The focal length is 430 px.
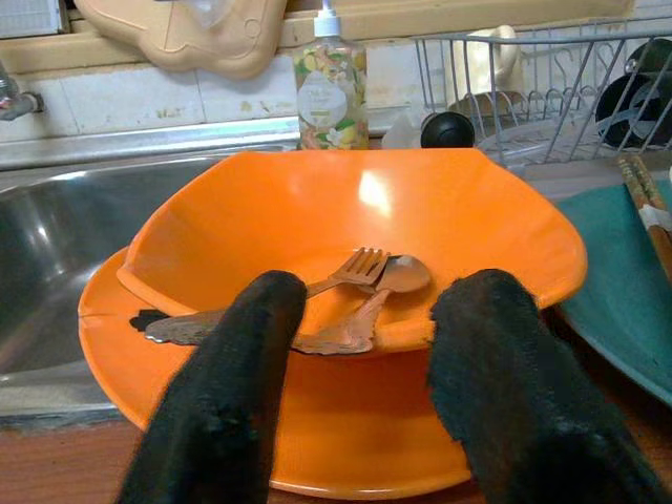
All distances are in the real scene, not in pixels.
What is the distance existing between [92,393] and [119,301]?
50 millimetres

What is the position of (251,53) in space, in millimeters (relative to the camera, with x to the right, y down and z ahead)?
(-106, -249, 540)

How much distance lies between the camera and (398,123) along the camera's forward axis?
517mm

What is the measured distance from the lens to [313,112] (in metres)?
0.470

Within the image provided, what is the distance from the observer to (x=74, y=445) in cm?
16.8

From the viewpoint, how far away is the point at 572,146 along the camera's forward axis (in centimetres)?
36.7

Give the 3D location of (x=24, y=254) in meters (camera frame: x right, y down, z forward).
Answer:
(-0.376, 0.008, 0.513)

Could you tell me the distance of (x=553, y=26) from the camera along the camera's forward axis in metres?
0.542

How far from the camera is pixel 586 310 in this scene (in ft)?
0.611

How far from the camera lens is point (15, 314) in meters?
0.491

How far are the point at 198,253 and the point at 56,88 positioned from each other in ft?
1.743

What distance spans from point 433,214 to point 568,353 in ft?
0.598

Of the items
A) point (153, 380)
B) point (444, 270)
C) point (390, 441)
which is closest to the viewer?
point (390, 441)

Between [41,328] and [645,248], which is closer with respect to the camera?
[645,248]

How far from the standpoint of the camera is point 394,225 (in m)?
0.257

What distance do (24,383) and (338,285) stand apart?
15.6 cm

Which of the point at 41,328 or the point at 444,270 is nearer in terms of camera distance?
the point at 444,270

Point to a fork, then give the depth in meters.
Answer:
(351, 266), 0.241 meters
